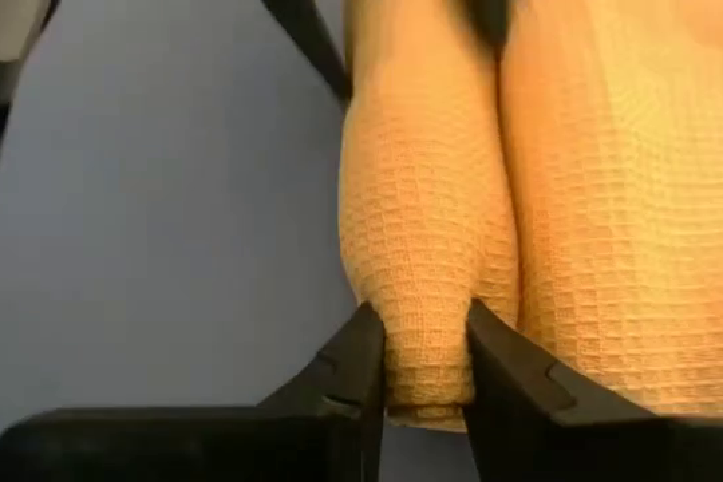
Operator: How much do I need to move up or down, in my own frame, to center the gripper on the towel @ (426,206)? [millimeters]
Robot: To bring the jaws onto the towel @ (426,206) vertically in the wrist view, the gripper should travel 29 mm up.
